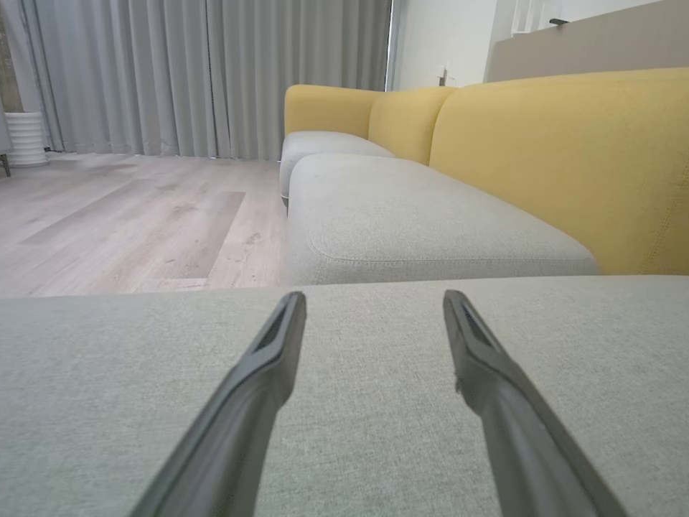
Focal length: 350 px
The spot at pixel (552,360) — depth, in cm? No need to be exact. Answer in JSON.
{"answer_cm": 23}
Say the depth of the spot at pixel (163,442). Use cm. No need to be exact. Answer in JSON.
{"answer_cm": 17}
What is the true 3D distance from the spot at pixel (552,360) to the spot at pixel (163,442), in cm? No need to be exact. Answer in JSON.
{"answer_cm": 24}
how far the spot at pixel (392,208) from the spot at pixel (186,294)
Use cm. No need to be exact. Answer in JSON.
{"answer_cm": 43}
In this image, is the spot at pixel (186,294) over 14 cm away from the camera? Answer in JSON.
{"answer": true}
